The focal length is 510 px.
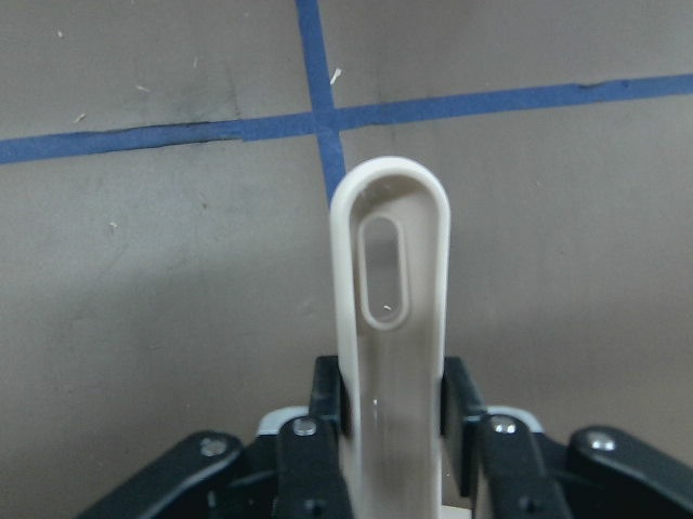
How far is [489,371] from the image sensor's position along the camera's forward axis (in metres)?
0.23

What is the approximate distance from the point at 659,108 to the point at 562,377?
0.14 m

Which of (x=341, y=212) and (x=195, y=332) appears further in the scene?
(x=195, y=332)

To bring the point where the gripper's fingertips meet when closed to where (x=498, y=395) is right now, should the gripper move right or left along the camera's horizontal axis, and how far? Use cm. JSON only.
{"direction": "right", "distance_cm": 5.4}

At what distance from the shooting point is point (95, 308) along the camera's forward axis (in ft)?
0.70

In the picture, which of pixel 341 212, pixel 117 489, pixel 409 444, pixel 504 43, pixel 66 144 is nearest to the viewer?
pixel 117 489

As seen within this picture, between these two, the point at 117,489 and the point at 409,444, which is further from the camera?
the point at 409,444

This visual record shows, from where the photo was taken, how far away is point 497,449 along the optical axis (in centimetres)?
10.0

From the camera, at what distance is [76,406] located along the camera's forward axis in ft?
0.70

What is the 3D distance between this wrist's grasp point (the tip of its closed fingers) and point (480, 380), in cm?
8.7

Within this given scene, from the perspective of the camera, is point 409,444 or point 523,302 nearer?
point 409,444

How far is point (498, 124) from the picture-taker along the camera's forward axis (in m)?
0.23

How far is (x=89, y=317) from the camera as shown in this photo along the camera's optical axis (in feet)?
0.70

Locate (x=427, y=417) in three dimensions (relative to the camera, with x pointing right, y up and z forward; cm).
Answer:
(2.2, -4.9, 15.4)

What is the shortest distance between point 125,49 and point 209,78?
3.7 centimetres

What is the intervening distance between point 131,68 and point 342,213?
0.476 feet

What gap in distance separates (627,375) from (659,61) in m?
0.15

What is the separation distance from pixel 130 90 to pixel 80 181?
44 mm

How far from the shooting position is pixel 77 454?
212 mm

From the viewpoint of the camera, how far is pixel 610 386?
0.780 feet

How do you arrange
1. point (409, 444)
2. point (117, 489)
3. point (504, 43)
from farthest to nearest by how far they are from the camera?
point (504, 43)
point (409, 444)
point (117, 489)

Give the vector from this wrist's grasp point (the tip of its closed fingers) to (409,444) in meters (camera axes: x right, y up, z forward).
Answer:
(0.006, -0.020, 0.001)

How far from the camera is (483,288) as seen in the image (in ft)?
0.76

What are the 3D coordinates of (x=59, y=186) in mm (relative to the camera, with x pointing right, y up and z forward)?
(-125, 30, 213)

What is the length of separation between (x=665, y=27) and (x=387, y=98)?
143 millimetres

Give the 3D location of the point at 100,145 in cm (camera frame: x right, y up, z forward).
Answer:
(-10.9, 4.8, 21.5)

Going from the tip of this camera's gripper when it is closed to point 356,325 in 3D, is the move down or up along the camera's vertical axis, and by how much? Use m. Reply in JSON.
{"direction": "up", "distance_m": 0.018}
